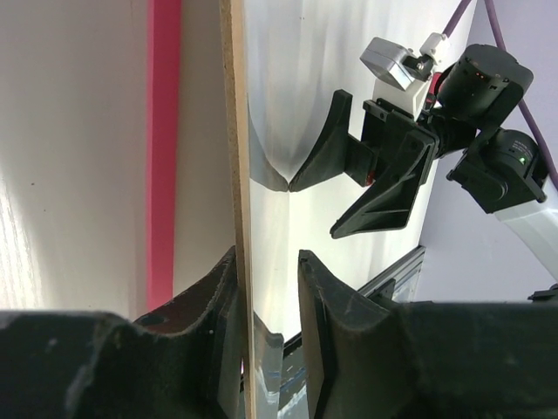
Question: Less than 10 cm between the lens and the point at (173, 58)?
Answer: nope

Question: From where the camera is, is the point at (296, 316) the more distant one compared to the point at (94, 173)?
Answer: yep

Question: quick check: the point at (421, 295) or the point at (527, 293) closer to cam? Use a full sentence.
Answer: Of the point at (421, 295) and the point at (527, 293), nearest the camera position is the point at (527, 293).

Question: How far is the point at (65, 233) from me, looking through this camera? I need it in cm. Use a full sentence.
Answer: Measured from the camera, the point at (65, 233) is 23.8 cm away.

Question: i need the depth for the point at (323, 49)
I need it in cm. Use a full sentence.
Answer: The depth at the point at (323, 49) is 38.8 cm.

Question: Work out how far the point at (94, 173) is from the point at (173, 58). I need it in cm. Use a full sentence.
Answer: From the point at (94, 173) to the point at (173, 58) it is 10.0 cm.

